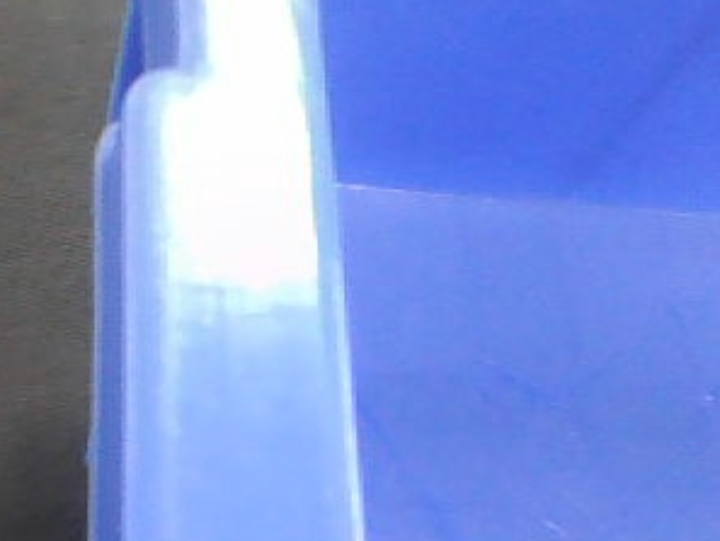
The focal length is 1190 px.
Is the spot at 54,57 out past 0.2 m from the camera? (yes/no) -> yes
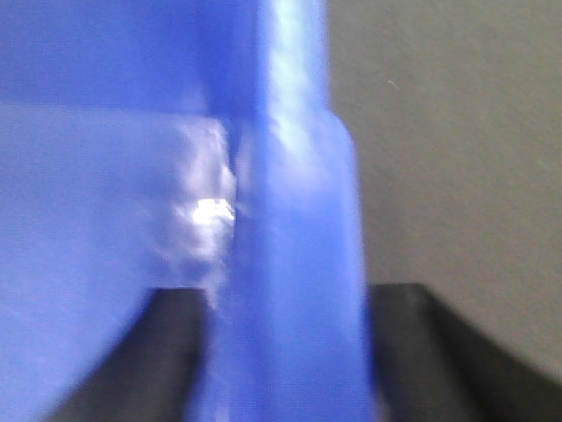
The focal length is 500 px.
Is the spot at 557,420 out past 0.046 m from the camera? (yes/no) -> yes
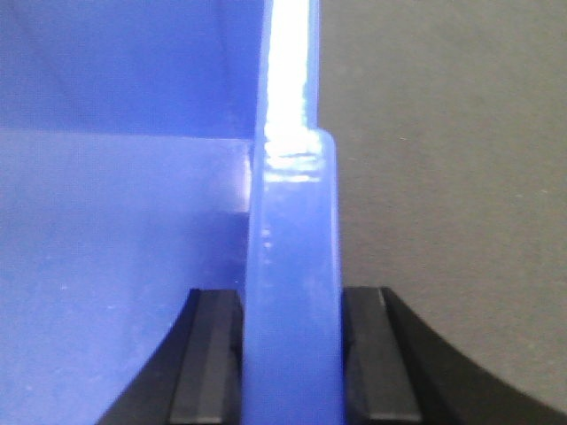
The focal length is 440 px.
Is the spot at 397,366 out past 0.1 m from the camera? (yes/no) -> no
